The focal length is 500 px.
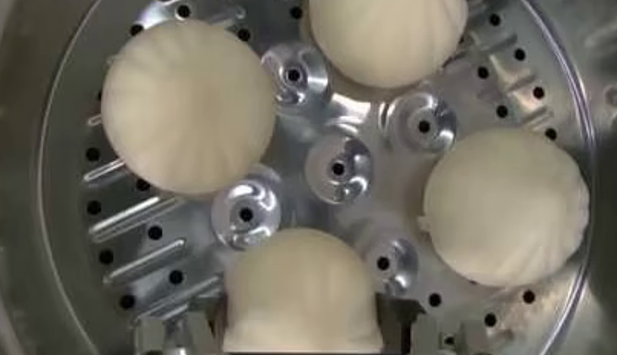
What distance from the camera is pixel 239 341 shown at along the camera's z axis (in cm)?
22.0

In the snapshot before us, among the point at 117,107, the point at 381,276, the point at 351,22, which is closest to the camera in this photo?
the point at 117,107

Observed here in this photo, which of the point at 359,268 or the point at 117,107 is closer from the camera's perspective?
the point at 117,107

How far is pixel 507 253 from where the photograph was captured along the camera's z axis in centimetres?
22.2

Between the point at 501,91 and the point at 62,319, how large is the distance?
234 mm

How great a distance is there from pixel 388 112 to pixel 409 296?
0.091 metres

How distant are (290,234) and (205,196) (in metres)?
0.044

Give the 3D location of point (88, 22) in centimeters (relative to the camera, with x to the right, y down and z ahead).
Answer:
(-10.2, -7.1, 22.5)

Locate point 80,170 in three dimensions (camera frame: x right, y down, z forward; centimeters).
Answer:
(-10.5, -0.3, 22.4)

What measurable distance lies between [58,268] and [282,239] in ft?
0.329

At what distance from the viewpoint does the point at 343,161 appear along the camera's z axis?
24.6 centimetres

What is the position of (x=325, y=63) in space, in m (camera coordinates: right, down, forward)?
(0.008, -0.056, 0.250)

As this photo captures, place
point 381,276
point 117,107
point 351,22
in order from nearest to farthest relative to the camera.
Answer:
point 117,107
point 351,22
point 381,276

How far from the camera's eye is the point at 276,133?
24.1 cm

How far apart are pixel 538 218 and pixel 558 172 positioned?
0.071 feet

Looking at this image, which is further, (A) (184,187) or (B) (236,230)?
(B) (236,230)

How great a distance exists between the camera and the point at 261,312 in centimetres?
22.2

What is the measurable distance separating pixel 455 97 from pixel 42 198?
0.202 meters

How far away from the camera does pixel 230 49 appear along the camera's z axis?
20.5cm

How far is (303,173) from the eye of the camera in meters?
0.242

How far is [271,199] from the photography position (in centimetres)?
23.7

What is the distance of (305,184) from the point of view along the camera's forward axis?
0.241m

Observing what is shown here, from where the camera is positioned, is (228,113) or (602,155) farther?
(602,155)
